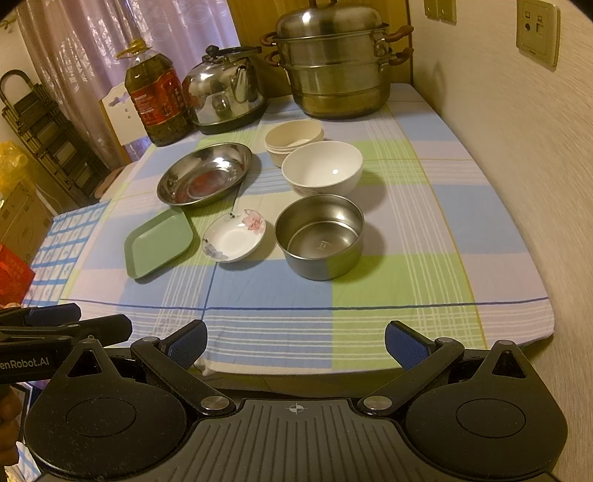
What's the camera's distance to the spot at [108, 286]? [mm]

424 mm

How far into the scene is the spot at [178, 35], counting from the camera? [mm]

1177 mm

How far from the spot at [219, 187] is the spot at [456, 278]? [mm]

444 mm

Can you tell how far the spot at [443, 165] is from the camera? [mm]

436 mm

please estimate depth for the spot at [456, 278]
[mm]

304 mm

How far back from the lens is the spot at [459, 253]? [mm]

324 mm

